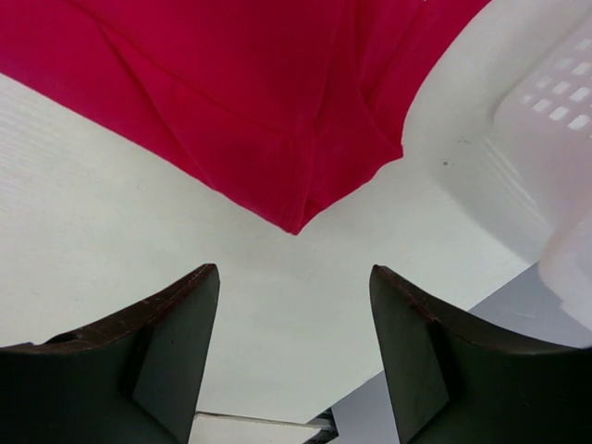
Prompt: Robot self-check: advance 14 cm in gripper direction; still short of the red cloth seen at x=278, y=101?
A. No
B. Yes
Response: A. No

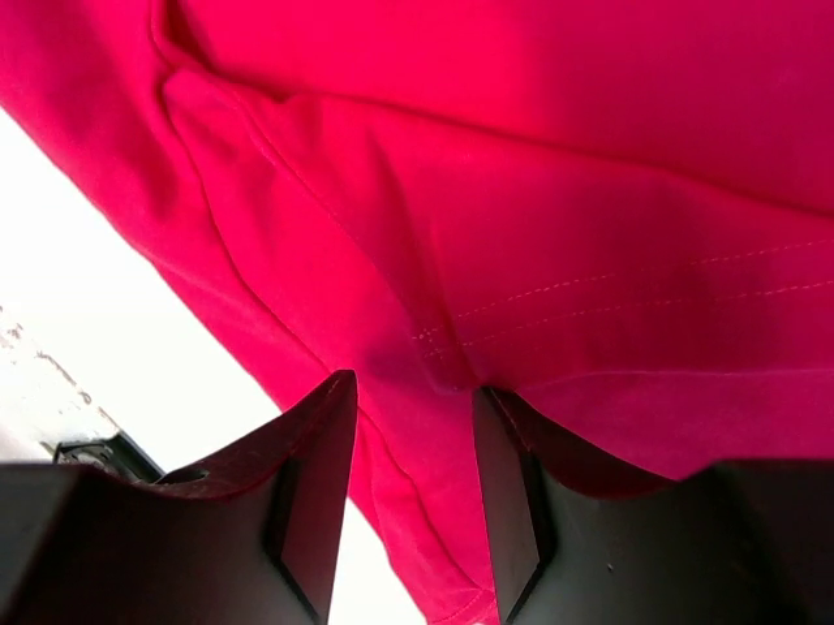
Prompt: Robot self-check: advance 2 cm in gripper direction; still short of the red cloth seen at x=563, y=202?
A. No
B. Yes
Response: A. No

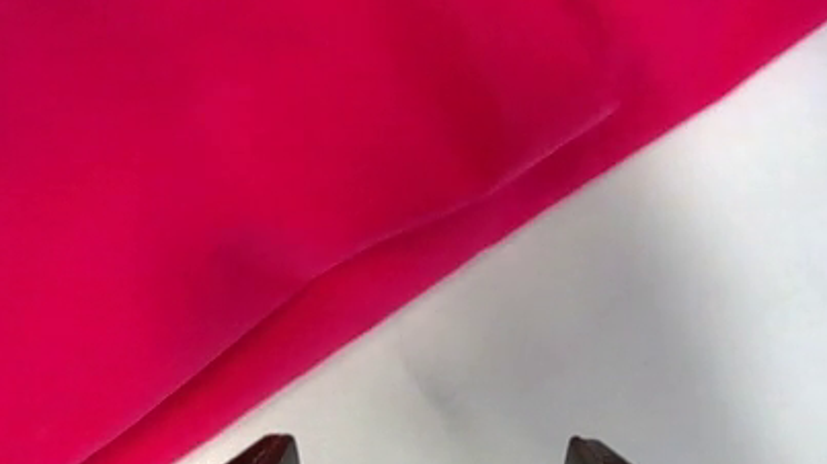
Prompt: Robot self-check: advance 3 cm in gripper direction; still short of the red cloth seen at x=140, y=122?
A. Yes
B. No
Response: A. Yes

